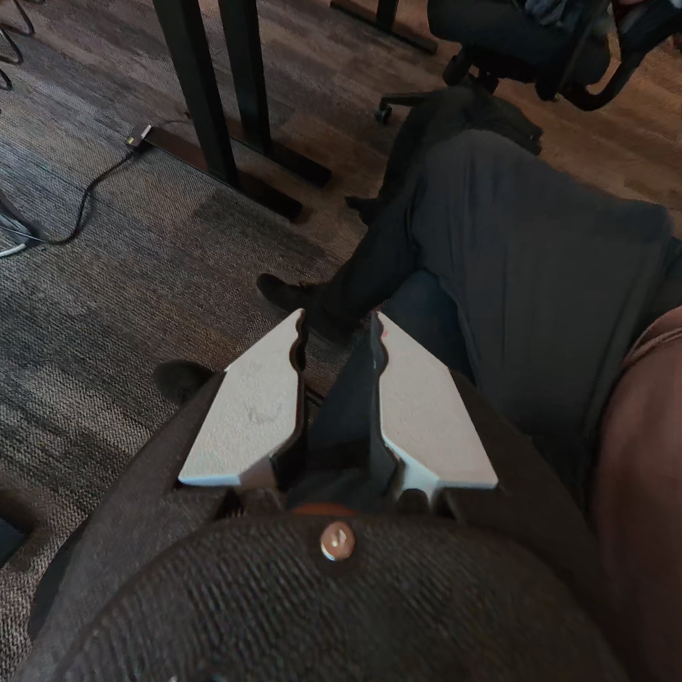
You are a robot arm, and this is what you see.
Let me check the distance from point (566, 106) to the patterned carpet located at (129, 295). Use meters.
~2.033 meters
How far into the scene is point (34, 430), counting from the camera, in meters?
~0.650 meters
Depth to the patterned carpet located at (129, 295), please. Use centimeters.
~78.3 centimeters
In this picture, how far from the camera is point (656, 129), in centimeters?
~140.8 centimeters
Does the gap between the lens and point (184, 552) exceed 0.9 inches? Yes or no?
yes
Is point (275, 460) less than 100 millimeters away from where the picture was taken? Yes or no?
yes
